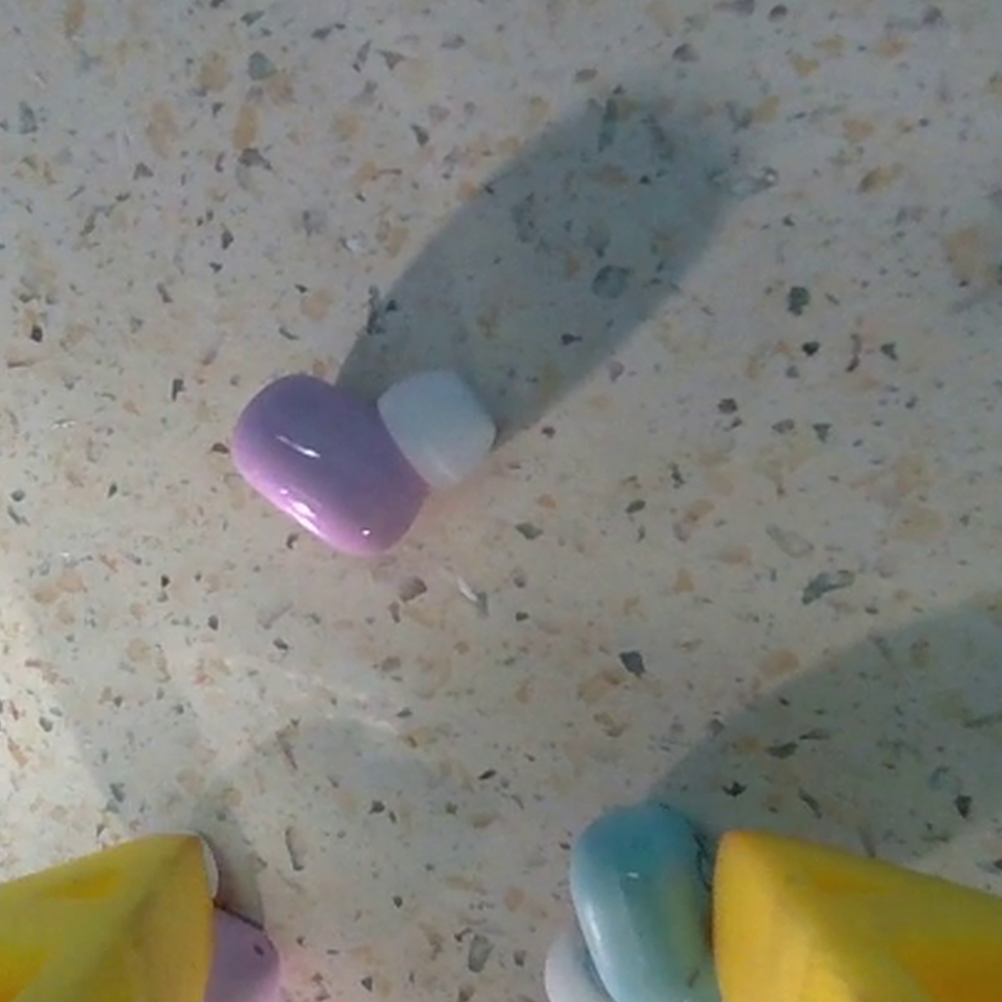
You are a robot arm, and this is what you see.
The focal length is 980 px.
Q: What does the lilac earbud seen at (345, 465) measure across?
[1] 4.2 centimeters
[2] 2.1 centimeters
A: [2]
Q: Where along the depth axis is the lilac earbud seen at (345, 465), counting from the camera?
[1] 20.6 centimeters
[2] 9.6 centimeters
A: [2]
